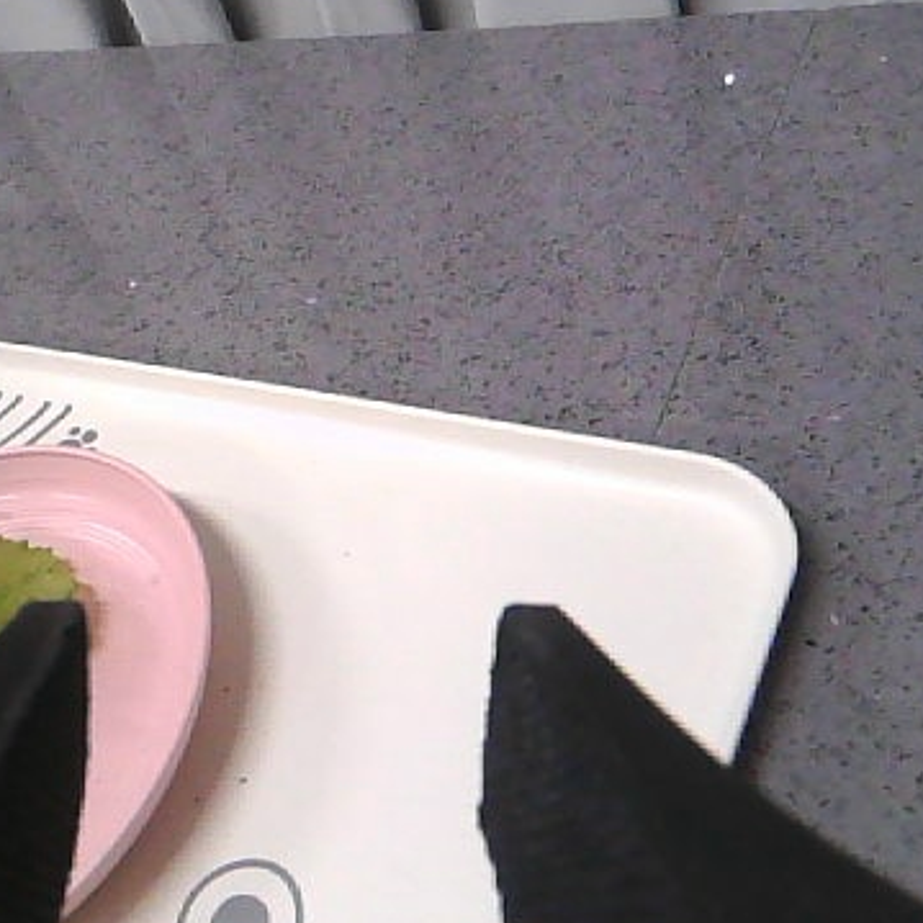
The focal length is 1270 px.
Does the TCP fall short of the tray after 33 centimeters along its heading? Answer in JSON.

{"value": false}

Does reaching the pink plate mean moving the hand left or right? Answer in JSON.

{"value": "left"}

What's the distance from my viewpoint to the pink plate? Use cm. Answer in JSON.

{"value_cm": 45.3}

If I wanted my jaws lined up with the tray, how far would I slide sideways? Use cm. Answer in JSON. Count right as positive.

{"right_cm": 0.4}

